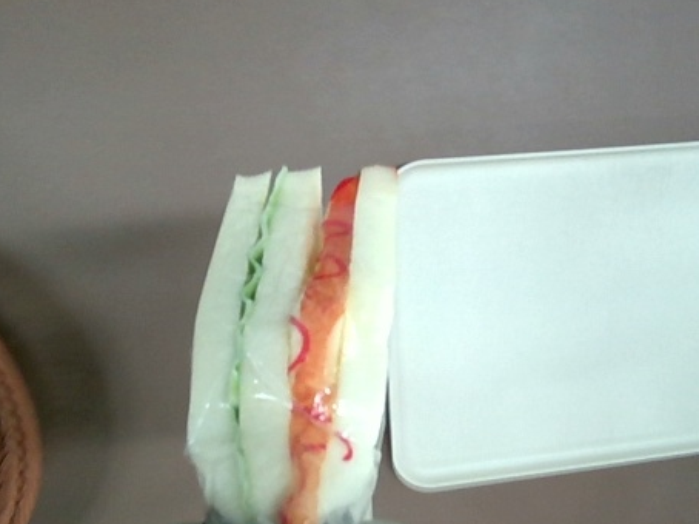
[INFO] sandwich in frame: YES
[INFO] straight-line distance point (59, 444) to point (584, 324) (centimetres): 42.6
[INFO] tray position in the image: (618, 304)
